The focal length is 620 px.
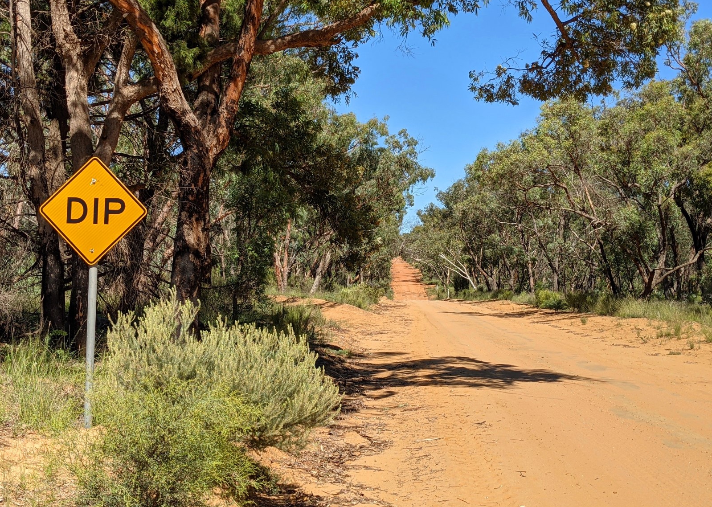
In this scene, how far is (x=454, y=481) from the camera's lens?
6245mm

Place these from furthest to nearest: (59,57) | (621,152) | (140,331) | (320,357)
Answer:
(621,152) → (320,357) → (59,57) → (140,331)

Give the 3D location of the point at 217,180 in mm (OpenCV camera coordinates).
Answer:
(-4114, -2180, 18308)

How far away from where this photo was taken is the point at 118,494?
4.09m

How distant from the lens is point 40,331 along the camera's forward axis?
30.7 ft

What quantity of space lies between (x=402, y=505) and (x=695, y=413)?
559cm

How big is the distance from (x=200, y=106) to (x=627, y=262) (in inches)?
1355

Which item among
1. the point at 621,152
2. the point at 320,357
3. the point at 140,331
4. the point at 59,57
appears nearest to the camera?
the point at 140,331

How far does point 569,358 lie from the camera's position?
49.9 feet

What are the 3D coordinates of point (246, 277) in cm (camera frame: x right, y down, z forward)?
(-275, 61, 1554)

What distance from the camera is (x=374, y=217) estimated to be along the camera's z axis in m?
14.5

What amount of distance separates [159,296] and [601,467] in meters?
8.32

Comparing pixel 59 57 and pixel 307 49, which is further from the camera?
pixel 307 49

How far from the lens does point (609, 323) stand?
23008 mm

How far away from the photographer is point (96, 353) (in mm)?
9458

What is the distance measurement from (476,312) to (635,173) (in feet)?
46.4

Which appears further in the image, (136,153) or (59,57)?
(136,153)

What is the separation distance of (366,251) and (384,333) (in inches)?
128

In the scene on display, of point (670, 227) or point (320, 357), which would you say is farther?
point (670, 227)

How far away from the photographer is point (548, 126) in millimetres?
28572

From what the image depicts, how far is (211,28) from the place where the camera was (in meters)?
11.3

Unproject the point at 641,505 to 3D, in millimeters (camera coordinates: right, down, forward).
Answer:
(2469, 2183, 5415)

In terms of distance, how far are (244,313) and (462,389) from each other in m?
6.69
